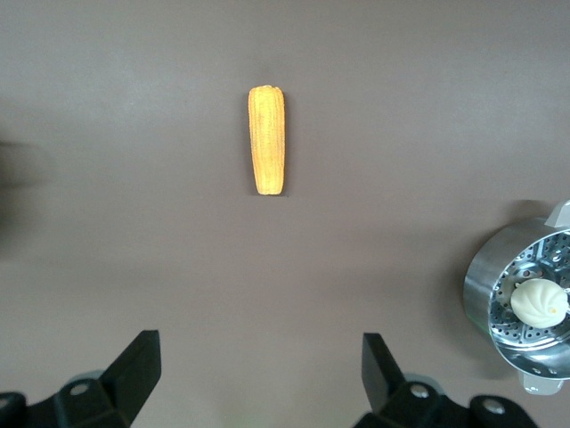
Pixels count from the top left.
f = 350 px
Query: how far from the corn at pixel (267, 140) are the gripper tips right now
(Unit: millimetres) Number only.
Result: 362
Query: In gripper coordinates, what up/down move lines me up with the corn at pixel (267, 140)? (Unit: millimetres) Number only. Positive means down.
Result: -127
